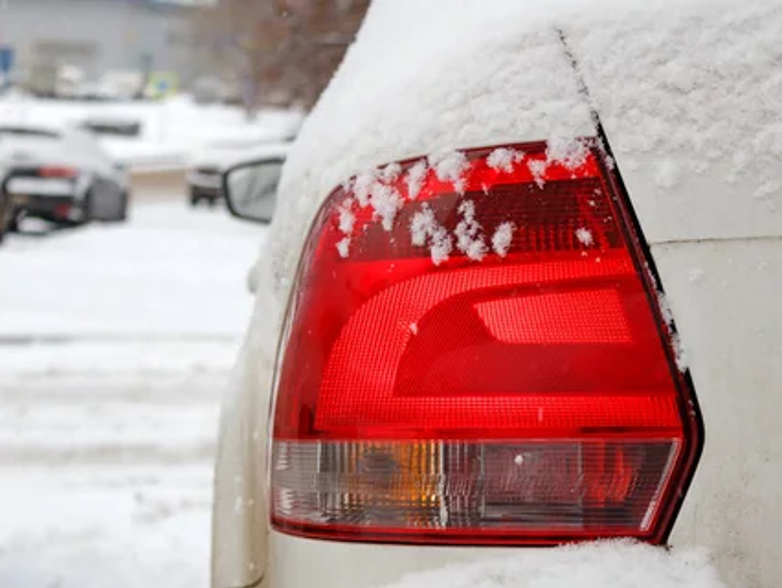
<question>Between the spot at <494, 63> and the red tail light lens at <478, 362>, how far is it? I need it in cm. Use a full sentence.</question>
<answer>distance from the red tail light lens at <478, 362> to the spot at <494, 63> is roughly 23.7cm</answer>
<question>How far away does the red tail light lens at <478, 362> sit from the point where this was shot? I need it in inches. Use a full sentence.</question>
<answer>Along the camera's viewing axis, the red tail light lens at <478, 362> is 59.7in out.</answer>
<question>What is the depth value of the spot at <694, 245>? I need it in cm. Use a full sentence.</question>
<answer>From the lens, the spot at <694, 245> is about 148.4cm away.</answer>
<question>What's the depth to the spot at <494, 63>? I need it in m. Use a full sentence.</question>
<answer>Seen from the camera, the spot at <494, 63> lies at a depth of 1.527m.</answer>
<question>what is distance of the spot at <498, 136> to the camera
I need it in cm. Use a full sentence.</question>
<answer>From the lens, the spot at <498, 136> is about 151.0cm away.</answer>
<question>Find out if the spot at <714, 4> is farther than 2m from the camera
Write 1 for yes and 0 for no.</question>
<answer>0</answer>
